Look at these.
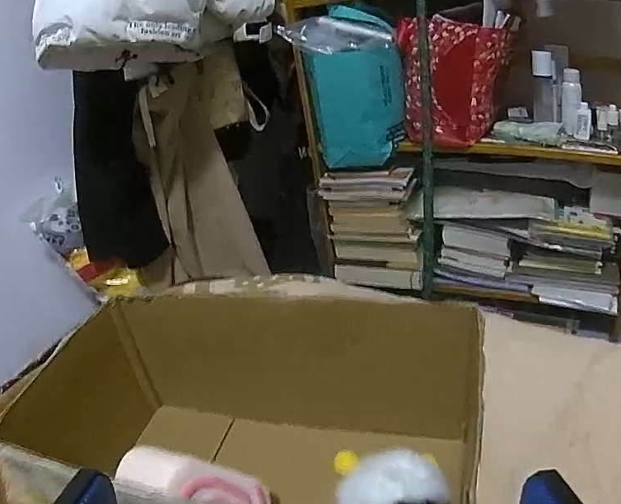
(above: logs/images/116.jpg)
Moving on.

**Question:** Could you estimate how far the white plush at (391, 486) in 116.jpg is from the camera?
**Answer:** approximately 23.9 cm

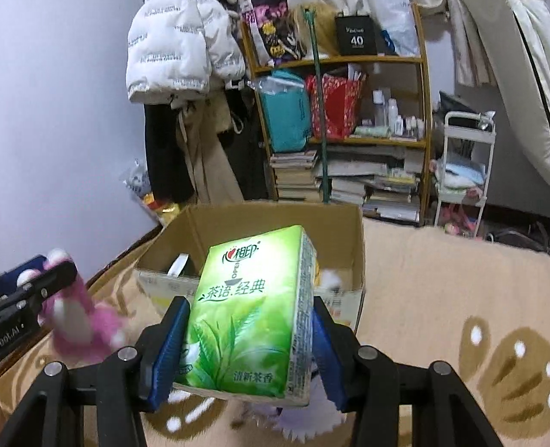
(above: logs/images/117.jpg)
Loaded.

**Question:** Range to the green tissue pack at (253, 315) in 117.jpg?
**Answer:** approximately 9.2 cm

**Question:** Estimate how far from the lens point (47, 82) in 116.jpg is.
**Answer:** approximately 110.9 cm

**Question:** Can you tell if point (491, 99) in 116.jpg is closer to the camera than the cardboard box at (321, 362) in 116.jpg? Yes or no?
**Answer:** no

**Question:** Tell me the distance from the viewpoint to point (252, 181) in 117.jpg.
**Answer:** approximately 125.4 cm

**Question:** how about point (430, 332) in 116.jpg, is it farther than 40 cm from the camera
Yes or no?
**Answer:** no

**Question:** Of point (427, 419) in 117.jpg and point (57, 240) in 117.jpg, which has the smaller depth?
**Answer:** point (427, 419) in 117.jpg

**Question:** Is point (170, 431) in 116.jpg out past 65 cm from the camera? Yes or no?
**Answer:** no

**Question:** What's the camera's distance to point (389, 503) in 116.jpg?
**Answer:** approximately 23.4 cm

